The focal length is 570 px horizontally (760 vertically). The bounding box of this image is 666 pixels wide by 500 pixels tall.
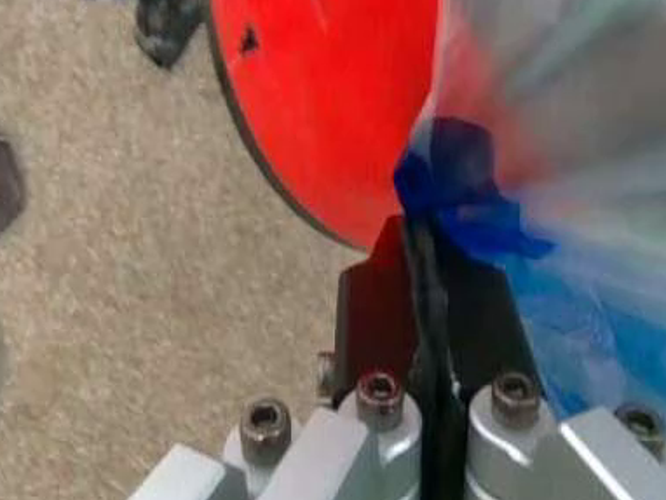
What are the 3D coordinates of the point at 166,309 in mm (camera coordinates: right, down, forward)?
(-109, 29, 377)

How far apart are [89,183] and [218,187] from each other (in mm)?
83

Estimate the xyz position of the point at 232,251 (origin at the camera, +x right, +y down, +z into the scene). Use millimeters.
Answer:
(-69, 1, 399)

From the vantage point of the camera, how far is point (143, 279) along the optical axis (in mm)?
378

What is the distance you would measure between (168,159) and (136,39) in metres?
0.07

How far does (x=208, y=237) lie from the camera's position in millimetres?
396

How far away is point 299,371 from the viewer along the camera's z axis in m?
0.39

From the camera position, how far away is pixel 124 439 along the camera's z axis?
35.4cm

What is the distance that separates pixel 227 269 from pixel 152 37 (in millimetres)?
136

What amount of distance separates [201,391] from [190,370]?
0.48 inches

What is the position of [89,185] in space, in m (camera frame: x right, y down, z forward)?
(-0.160, -0.032, 0.381)

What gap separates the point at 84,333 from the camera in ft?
1.18

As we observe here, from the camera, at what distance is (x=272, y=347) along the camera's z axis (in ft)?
1.28

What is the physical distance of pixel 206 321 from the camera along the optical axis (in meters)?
0.38

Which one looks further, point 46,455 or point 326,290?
point 326,290

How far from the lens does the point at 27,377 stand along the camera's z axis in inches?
13.67

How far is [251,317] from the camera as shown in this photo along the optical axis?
1.286ft

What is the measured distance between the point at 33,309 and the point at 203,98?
0.500ft

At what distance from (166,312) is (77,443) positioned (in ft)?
0.26
